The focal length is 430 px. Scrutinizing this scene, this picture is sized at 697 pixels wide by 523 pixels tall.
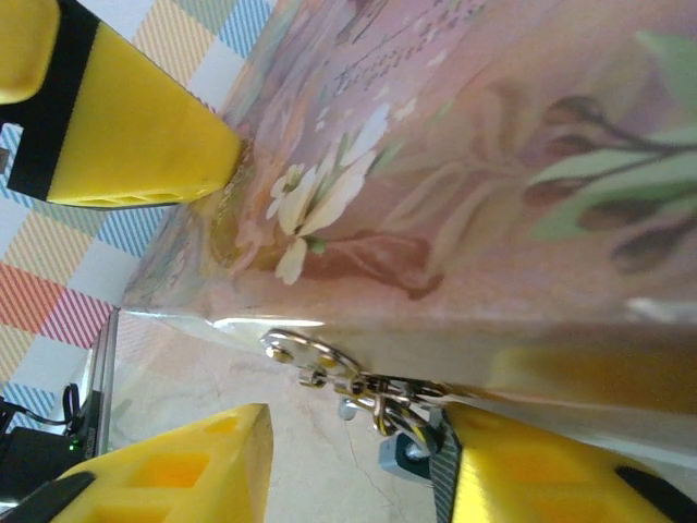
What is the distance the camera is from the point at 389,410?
0.079m

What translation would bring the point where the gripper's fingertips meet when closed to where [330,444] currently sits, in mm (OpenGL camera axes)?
(-7, -36, -75)

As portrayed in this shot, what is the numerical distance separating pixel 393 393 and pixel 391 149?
0.042 meters

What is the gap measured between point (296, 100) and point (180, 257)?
57 millimetres

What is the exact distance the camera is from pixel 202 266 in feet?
0.345

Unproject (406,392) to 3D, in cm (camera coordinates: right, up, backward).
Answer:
(1.1, -2.3, -7.5)

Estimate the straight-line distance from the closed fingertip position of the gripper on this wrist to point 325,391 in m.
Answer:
0.094

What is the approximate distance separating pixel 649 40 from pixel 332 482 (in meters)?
0.160

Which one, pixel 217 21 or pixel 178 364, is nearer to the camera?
pixel 178 364

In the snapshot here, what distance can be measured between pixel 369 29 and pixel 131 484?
0.096 metres

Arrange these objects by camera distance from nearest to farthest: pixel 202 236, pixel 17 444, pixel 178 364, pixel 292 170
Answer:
pixel 292 170 → pixel 202 236 → pixel 178 364 → pixel 17 444

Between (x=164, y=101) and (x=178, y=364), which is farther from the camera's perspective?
(x=178, y=364)

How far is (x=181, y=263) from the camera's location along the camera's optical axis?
0.402ft

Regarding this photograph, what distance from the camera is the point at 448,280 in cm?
4.1

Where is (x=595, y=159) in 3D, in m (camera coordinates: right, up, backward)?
(0.021, 0.009, -0.035)

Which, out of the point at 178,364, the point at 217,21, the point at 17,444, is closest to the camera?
the point at 178,364

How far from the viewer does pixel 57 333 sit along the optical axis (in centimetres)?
65.9

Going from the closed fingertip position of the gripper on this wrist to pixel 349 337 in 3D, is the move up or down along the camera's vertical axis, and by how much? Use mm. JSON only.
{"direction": "up", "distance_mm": 25}

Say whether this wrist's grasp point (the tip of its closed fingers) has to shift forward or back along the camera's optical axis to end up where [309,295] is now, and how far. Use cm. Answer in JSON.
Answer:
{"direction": "back", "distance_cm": 3.3}

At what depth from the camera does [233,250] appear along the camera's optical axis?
0.092 meters

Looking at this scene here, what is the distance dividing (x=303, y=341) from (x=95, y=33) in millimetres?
119

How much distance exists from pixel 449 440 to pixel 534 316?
0.051 metres

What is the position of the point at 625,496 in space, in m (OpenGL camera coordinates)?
(0.038, -0.031, -0.057)

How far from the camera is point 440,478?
0.271 ft

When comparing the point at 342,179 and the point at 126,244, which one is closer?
the point at 342,179

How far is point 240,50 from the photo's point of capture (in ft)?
2.121

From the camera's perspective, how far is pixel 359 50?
90 millimetres
